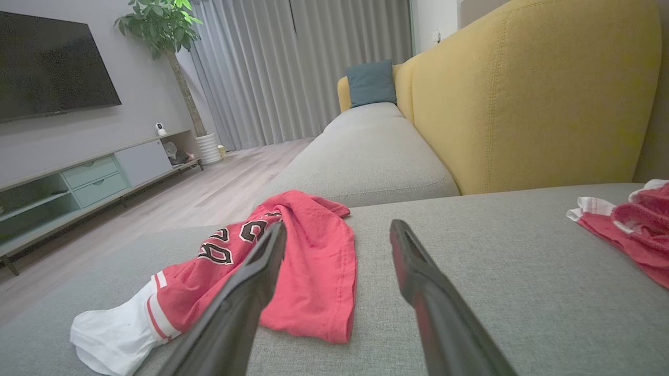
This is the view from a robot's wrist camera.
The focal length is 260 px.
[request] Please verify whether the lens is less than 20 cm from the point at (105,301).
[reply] No.
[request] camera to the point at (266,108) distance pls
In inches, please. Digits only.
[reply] 149.2
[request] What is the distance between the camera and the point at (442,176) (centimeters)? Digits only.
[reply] 64.3
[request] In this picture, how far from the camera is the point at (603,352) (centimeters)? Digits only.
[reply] 16.9
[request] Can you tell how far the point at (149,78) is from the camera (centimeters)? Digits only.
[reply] 283.8
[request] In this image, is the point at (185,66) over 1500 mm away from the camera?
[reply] Yes.
